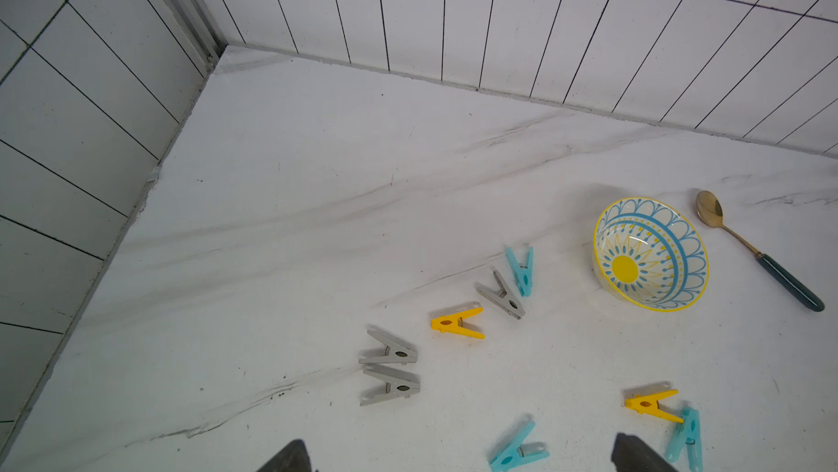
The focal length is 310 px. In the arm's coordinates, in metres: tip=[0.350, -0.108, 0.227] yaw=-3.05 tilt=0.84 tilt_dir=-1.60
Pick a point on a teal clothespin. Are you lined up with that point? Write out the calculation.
Teal clothespin: pixel (521, 270)
Spot straight below the gripper: (426, 416)
Offset right in the image: about 0.101 m
Offset up in the image: about 0.138 m
Image right, in the arm's axes = (cos(yaw), sin(yaw)) = (cos(-3.05), sin(-3.05)) = (-0.996, -0.091)
Image up, in the arm's axes = (-sin(yaw), cos(yaw)) = (0.091, -0.996)
Move = offset right * image right + offset up * image up = 0.101 * (-0.996, -0.091) + 0.138 * (0.091, -0.996) = (-0.088, -0.147) m
New position = tip + move = (0.350, -0.108) + (-0.088, -0.147) = (0.262, -0.255) m
Distance to move = sqrt((-0.088)^2 + (-0.147)^2) = 0.171 m
Lined up (within 0.02 m)? 0.171 >= 0.02, so no
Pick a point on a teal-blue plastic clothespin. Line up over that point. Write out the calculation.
Teal-blue plastic clothespin: pixel (686, 437)
Spot straight below the gripper: (426, 416)
Offset right in the image: about 0.251 m
Offset up in the image: about -0.020 m
Image right, in the arm's axes = (cos(yaw), sin(yaw)) = (cos(-3.05), sin(-3.05)) = (-0.996, -0.091)
Image up, in the arm's axes = (-sin(yaw), cos(yaw)) = (0.091, -0.996)
Move = offset right * image right + offset up * image up = 0.251 * (-0.996, -0.091) + (-0.020) * (0.091, -0.996) = (-0.252, -0.003) m
New position = tip + move = (0.350, -0.108) + (-0.252, -0.003) = (0.098, -0.111) m
Distance to move = sqrt((-0.252)^2 + (-0.003)^2) = 0.252 m
Already lined up (within 0.02 m)? 0.252 >= 0.02, so no
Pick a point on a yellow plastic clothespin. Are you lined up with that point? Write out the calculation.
Yellow plastic clothespin: pixel (643, 404)
Spot straight below the gripper: (426, 416)
Offset right in the image: about 0.219 m
Offset up in the image: about 0.008 m
Image right, in the arm's axes = (cos(yaw), sin(yaw)) = (cos(-3.05), sin(-3.05)) = (-0.996, -0.091)
Image up, in the arm's axes = (-sin(yaw), cos(yaw)) = (0.091, -0.996)
Move = offset right * image right + offset up * image up = 0.219 * (-0.996, -0.091) + 0.008 * (0.091, -0.996) = (-0.217, -0.028) m
New position = tip + move = (0.350, -0.108) + (-0.217, -0.028) = (0.133, -0.136) m
Distance to move = sqrt((-0.217)^2 + (-0.028)^2) = 0.219 m
Lined up (within 0.02 m)? 0.219 >= 0.02, so no
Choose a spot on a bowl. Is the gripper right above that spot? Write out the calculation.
Bowl: pixel (649, 253)
Spot straight below the gripper: (426, 416)
Offset right in the image: about 0.253 m
Offset up in the image: about 0.161 m
Image right, in the arm's axes = (cos(yaw), sin(yaw)) = (cos(-3.05), sin(-3.05)) = (-0.996, -0.091)
Image up, in the arm's axes = (-sin(yaw), cos(yaw)) = (0.091, -0.996)
Move = offset right * image right + offset up * image up = 0.253 * (-0.996, -0.091) + 0.161 * (0.091, -0.996) = (-0.237, -0.183) m
New position = tip + move = (0.350, -0.108) + (-0.237, -0.183) = (0.113, -0.291) m
Distance to move = sqrt((-0.237)^2 + (-0.183)^2) = 0.299 m
Lined up (within 0.02 m)? 0.299 >= 0.02, so no
